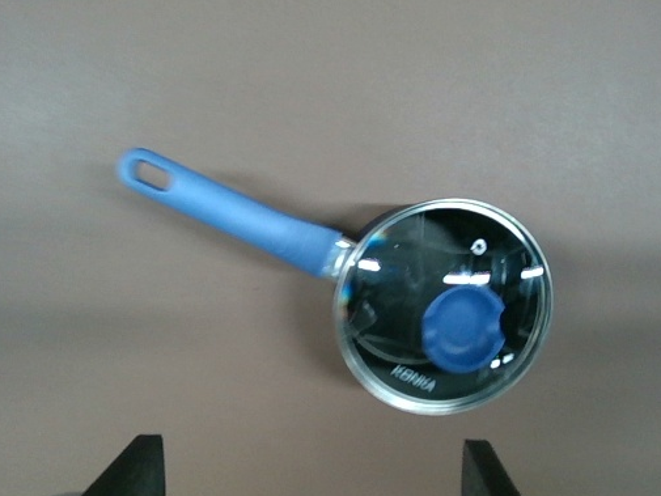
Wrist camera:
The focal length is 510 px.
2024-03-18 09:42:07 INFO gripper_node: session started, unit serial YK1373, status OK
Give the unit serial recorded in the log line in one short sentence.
The unit serial is YK1373.

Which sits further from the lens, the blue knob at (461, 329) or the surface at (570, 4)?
surface at (570, 4)

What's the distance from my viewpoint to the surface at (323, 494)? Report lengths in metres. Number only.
0.490

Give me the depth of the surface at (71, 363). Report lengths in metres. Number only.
0.459

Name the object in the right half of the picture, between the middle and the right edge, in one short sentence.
It is a small pan with a glass lid.

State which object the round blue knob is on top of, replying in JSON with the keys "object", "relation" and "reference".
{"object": "blue knob", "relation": "on", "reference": "glass lid"}

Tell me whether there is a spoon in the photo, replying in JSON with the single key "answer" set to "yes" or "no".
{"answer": "no"}

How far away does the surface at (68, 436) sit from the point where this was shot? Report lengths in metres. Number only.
0.467

